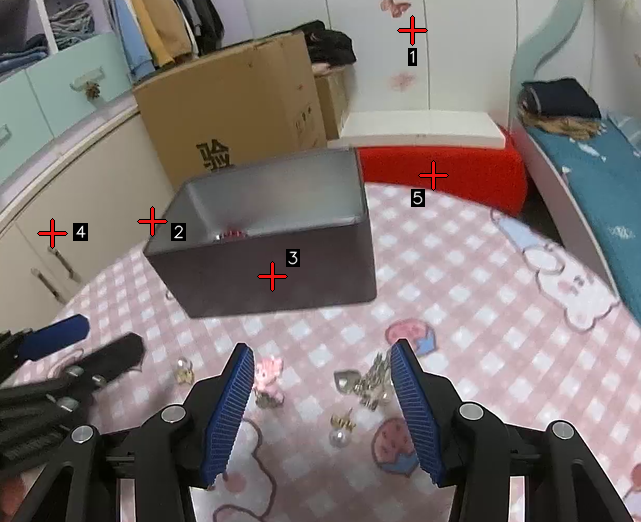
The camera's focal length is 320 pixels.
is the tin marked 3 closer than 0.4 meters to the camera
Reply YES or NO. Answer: YES
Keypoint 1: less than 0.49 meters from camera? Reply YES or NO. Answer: NO
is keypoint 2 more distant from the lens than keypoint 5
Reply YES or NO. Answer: NO
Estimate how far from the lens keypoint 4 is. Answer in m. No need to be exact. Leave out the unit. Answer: 0.57
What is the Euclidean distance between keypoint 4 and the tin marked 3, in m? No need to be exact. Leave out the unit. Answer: 0.72
